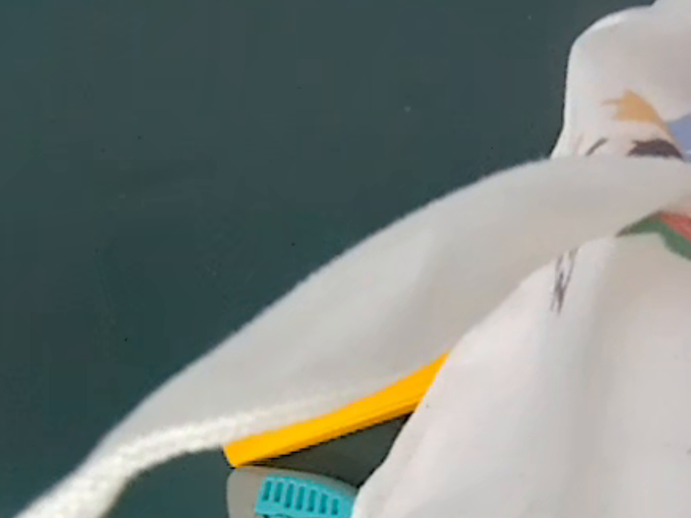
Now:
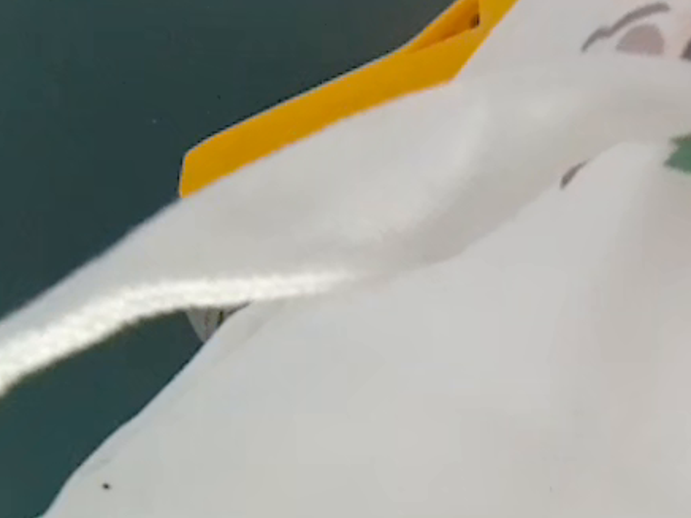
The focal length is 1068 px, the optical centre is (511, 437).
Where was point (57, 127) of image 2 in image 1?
[102, 364]
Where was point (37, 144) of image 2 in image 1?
[84, 380]
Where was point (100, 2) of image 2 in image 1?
[135, 253]
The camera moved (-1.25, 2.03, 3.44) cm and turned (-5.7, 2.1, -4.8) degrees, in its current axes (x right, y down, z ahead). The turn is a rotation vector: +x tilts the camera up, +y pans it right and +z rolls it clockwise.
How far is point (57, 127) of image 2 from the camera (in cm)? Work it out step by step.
Match in image 1: (102, 364)
Lens distortion: small, but non-square pixels can throw off triangulation
Estimated depth ~ 38.9 cm
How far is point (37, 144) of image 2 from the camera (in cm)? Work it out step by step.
Match in image 1: (84, 380)
Lens distortion: small, but non-square pixels can throw off triangulation
Estimated depth ~ 39.3 cm
